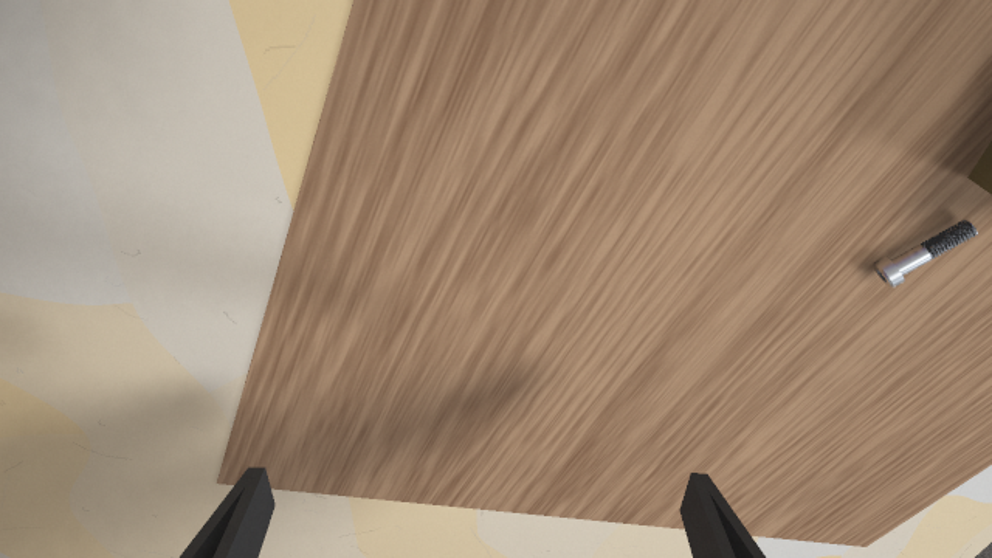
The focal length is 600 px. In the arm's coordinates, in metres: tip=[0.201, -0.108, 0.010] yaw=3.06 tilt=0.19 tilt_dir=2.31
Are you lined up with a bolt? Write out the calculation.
Bolt: pixel (923, 253)
Spot straight below the gripper: (458, 338)
Error right in the picture ≈ 0.138 m
Error up in the picture ≈ 0.025 m
Picture right, in the arm's axes = (cos(yaw), sin(yaw)) = (cos(3.06), sin(3.06)) = (-0.997, 0.082)
Picture up, in the arm's axes = (-sin(yaw), cos(yaw)) = (-0.082, -0.997)
Move = error right × picture right + error up × picture up = 0.138 × (-0.997, 0.082) + 0.025 × (-0.082, -0.997) = (-0.140, -0.014) m
Goal = tip + move = (0.201, -0.108) + (-0.140, -0.014) = (0.061, -0.122) m
Length of the move = √((-0.140)² + (-0.014)²) = 0.141 m
Lined up (within 0.02 m)? 0.141 ≥ 0.02, so no
